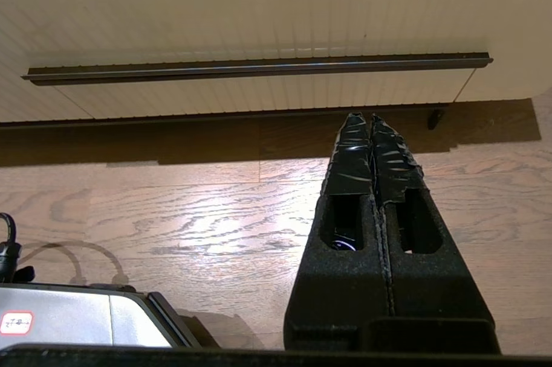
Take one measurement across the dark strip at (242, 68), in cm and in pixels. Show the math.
Physical size: about 59.1 cm
Edge pixels: (22, 77), (491, 58)
Size in pixels = sqrt((491 - 22)^2 + (77 - 58)^2) = 469 px
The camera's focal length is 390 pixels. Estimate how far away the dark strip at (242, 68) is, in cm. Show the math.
Depth = focal length * physical size / size in pixels = 390 * 59.1 / 469 = 49.1 cm
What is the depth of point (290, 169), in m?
0.750
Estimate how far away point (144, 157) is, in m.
0.754
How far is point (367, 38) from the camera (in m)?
0.468
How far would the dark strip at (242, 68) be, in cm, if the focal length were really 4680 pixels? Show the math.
Depth = focal length * physical size / size in pixels = 4680 * 59.1 / 469 = 589.7 cm
